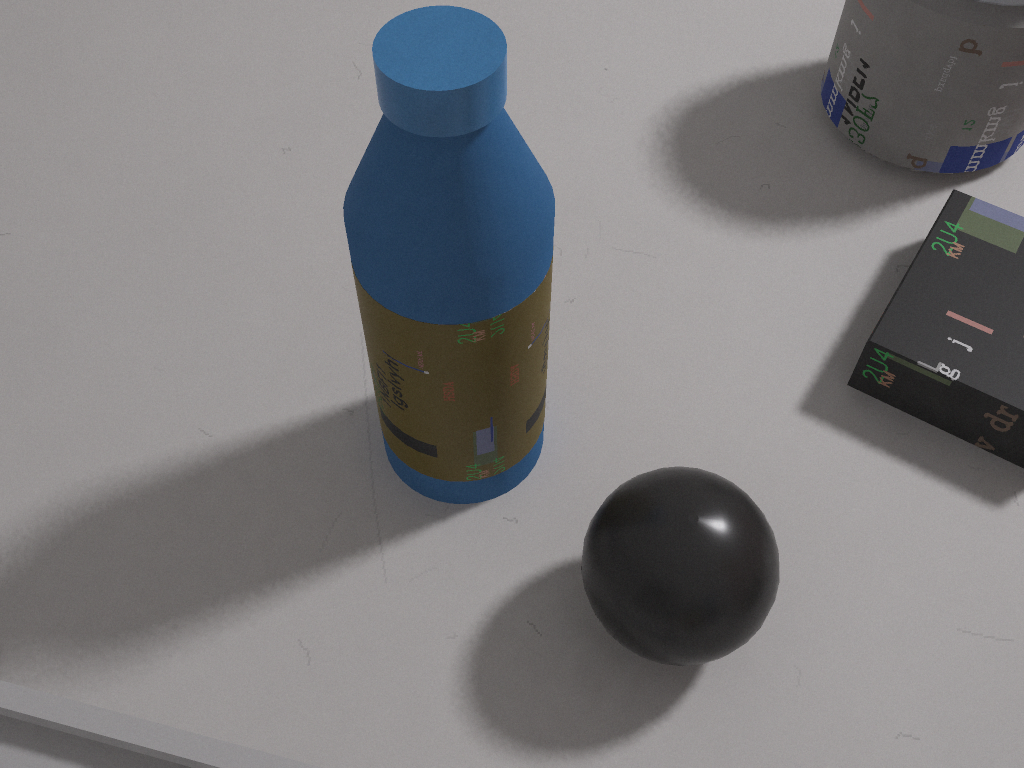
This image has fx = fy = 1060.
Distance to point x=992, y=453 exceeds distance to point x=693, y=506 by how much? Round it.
roughly 3 inches

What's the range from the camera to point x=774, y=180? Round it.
roughly 17 inches

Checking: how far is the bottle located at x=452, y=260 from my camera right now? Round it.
roughly 10 inches

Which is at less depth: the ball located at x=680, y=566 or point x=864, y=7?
the ball located at x=680, y=566

